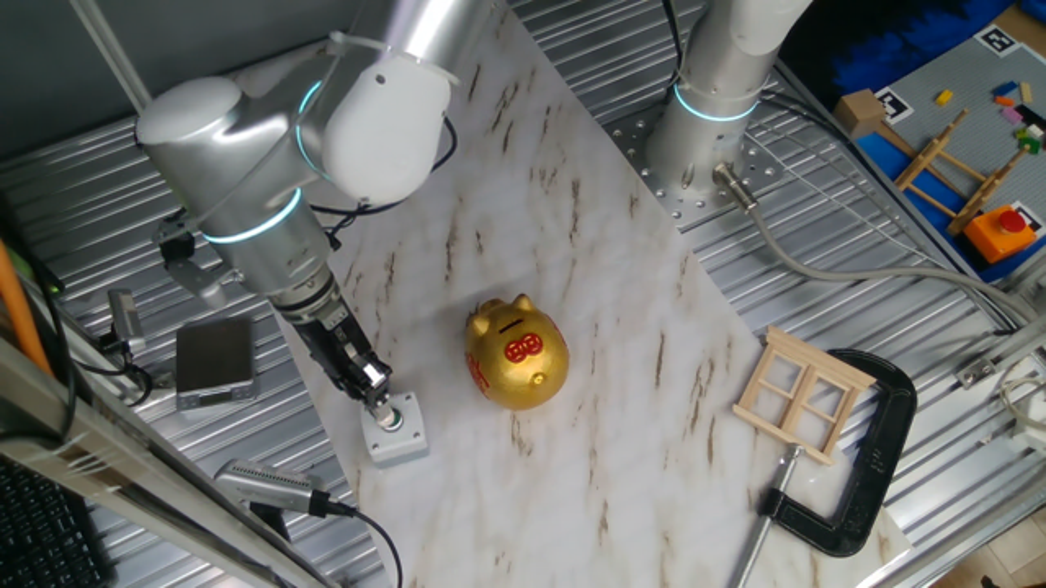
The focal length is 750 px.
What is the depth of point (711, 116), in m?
1.073
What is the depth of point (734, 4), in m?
0.895
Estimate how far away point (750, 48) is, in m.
0.956
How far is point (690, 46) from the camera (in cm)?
102.3
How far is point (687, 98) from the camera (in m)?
1.075
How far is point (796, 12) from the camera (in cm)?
92.2
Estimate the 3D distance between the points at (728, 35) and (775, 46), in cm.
7.2
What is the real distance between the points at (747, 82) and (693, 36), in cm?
9.5
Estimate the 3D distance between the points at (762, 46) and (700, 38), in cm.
8.3
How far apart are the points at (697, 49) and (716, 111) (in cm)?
9.8
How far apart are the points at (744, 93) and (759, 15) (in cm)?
14.9
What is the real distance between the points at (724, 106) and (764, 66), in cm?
7.8
